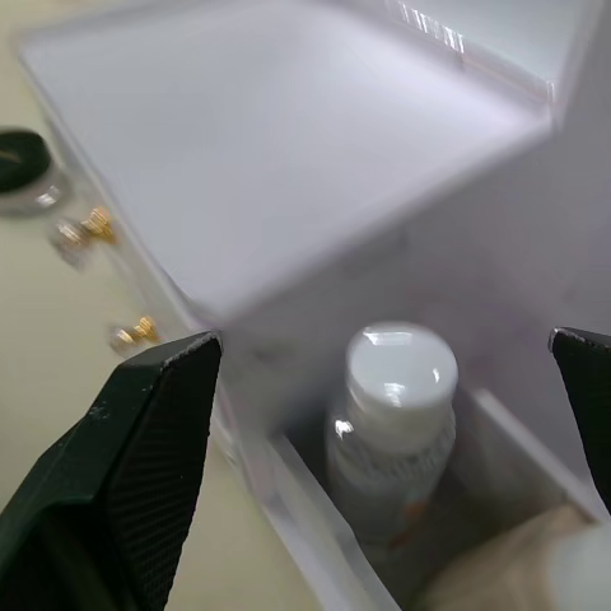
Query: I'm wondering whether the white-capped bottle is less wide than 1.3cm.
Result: nope
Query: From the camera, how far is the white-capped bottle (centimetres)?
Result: 10.5cm
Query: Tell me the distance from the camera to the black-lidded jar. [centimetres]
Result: 28.8cm
